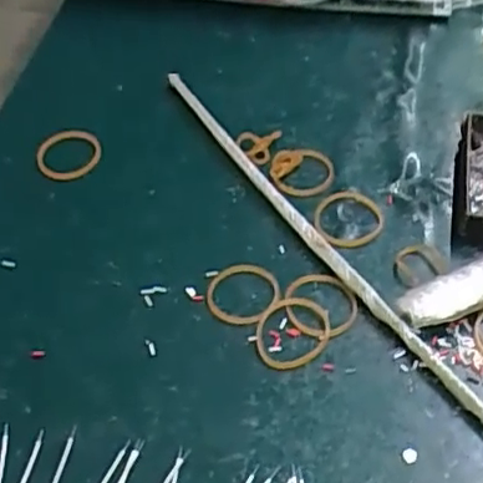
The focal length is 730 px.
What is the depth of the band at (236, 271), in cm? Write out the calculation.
Opposite edges: (204, 295), (281, 295)
Physical size ≈ 3.1 cm
Size in the image = 281 − 204 = 77 px
Distance from the camera = focal length × physical size / size in the image = 730 × 3.1 / 77 = 29.4 cm
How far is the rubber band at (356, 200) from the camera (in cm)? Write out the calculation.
Opposite edges: (313, 219), (384, 219)
Physical size ≈ 3.1 cm
Size in the image = 384 − 313 = 71 px
Distance from the camera = focal length × physical size / size in the image = 730 × 3.1 / 71 = 31.9 cm
